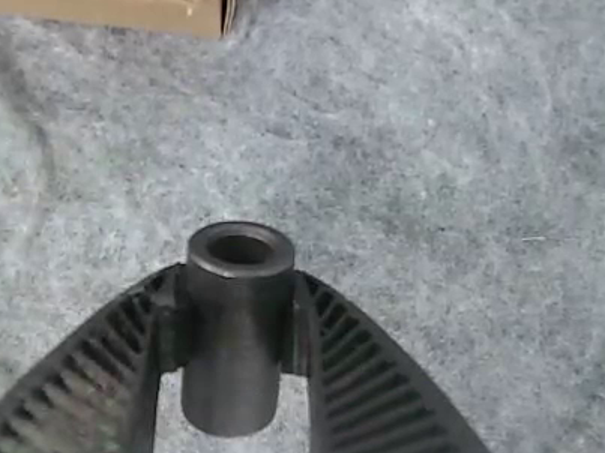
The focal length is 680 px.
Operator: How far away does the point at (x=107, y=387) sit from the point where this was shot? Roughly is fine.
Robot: About 0.10 m
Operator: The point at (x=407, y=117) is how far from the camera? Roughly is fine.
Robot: About 0.17 m
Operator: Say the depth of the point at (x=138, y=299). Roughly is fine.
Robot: About 0.12 m
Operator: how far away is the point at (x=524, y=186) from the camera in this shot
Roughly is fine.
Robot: About 0.17 m
